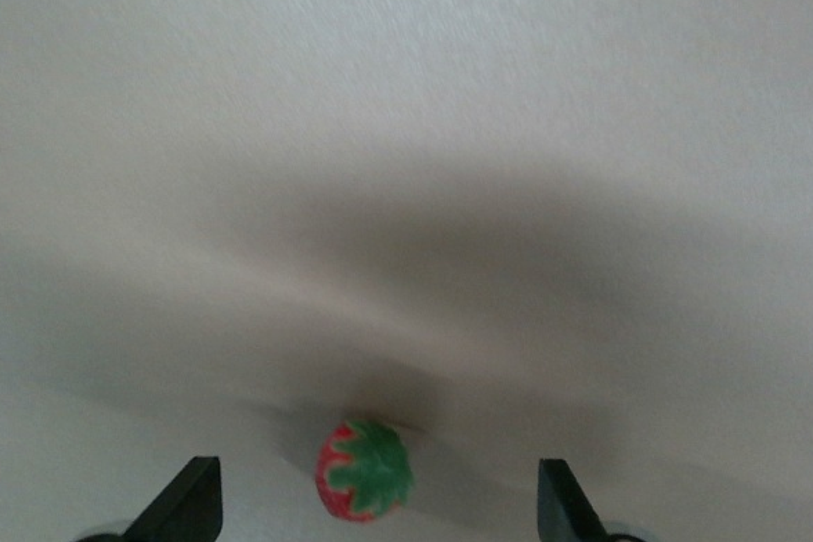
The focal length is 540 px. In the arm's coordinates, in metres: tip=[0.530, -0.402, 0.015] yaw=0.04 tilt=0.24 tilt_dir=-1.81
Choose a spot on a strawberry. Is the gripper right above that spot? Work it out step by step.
Strawberry: at (365, 470)
Where the gripper would land: (383, 459)
Error right in the image ≈ -0.005 m
Error up in the image ≈ -0.001 m
Image right, in the arm's axes = (cos(yaw), sin(yaw)) = (cos(0.04), sin(0.04)) = (0.999, 0.040)
Image up, in the arm's axes = (-sin(yaw), cos(yaw)) = (-0.040, 0.999)
Move = error right · image right + error up · image up = -0.005 · (0.999, 0.040) + (-0.001) · (-0.040, 0.999) = (-0.005, -0.001) m
Target = tip + move = (0.530, -0.402) + (-0.005, -0.001) = (0.525, -0.403) m
Distance to move = √((-0.005)² + (-0.001)²) = 0.005 m
Lined up (within 0.02 m)? 0.005 < 0.02, so yes
